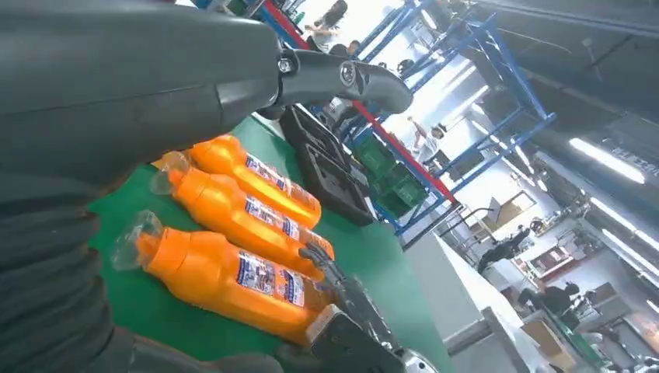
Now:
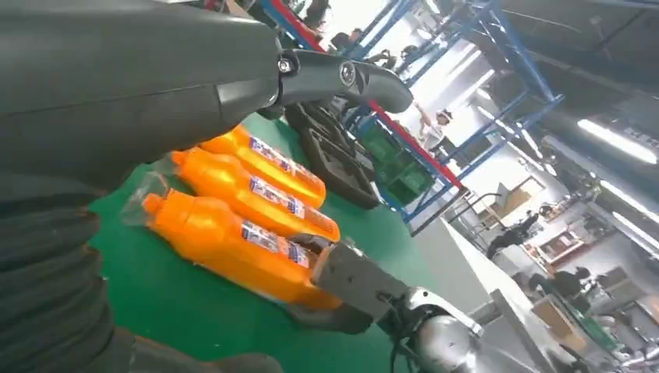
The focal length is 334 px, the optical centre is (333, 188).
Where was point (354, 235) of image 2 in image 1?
[347, 252]
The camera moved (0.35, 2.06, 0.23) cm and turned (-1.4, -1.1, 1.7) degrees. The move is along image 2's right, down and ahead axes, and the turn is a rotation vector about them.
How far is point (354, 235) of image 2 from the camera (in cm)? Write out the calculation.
In image 1: (347, 252)
Lens distortion: small
With the camera's turn undone = (347, 252) rotated by (1.4, 1.1, -1.7) degrees = (355, 243)
Disparity in y = 243 - 235 = 8 px, too small to triangulate
Estimated depth ≈ 72.2 cm
